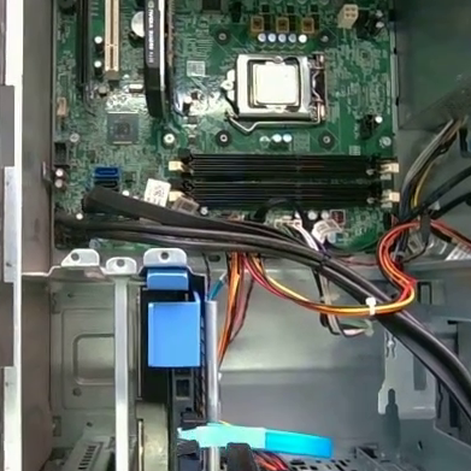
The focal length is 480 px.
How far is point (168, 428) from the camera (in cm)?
19.6
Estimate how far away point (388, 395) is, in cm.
30.0
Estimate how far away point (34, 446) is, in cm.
27.4
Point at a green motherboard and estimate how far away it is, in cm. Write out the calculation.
Location: (225, 19)
Edge pixels: (54, 95), (390, 91)
Apparent size = √((390 − 54)² + (95 − 91)²) = 336 px
True size ≈ 24.5 cm
Depth = focal length × true size / apparent size = 480 × 24.5 / 336 = 35.0 cm
